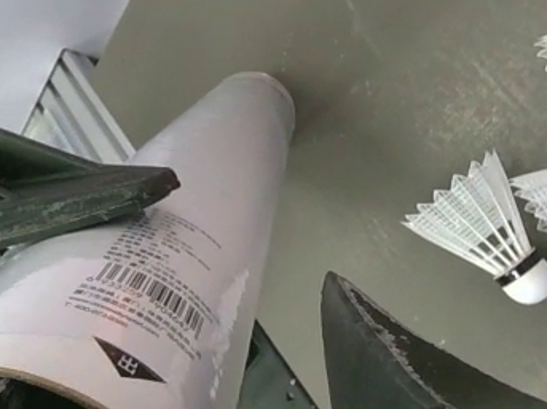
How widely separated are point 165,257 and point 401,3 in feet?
1.092

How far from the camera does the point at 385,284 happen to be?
0.408 metres

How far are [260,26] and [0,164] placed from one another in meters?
0.341

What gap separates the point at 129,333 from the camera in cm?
10.2

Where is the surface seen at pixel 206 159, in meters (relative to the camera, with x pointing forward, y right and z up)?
(0.214, -0.023, 0.015)

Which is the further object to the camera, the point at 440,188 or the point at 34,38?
the point at 34,38

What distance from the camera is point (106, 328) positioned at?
10.1 cm

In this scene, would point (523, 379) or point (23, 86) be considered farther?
point (23, 86)

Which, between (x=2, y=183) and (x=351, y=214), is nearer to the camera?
(x=2, y=183)

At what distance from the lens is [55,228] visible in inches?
5.34

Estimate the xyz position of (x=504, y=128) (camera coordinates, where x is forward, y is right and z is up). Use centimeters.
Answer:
(36.6, 13.2, 4.4)

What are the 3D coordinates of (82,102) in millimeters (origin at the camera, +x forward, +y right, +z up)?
(643, -201, 107)

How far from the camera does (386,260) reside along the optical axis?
1.340 ft

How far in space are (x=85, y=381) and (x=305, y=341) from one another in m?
0.367

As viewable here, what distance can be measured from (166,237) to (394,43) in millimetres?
314

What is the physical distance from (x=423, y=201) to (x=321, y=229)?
3.11 inches

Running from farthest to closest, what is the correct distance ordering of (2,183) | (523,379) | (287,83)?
1. (287,83)
2. (523,379)
3. (2,183)

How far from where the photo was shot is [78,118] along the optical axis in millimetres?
645

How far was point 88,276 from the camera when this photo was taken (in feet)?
0.377

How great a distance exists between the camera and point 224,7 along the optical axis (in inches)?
20.37

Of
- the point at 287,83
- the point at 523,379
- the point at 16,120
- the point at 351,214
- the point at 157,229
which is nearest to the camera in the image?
the point at 157,229

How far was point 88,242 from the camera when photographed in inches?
5.13

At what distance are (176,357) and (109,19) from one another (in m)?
0.645
